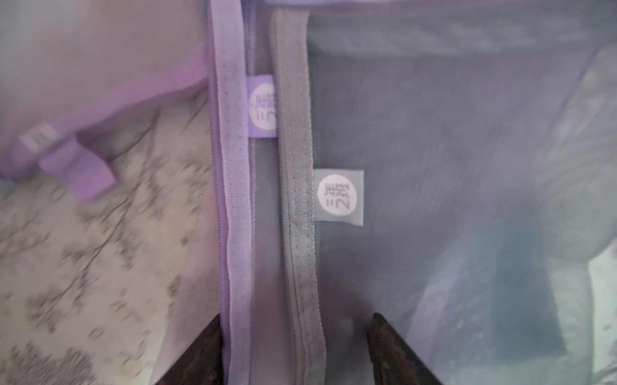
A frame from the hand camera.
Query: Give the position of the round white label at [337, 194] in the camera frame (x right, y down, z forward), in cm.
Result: 1.4, -0.2, 8.5
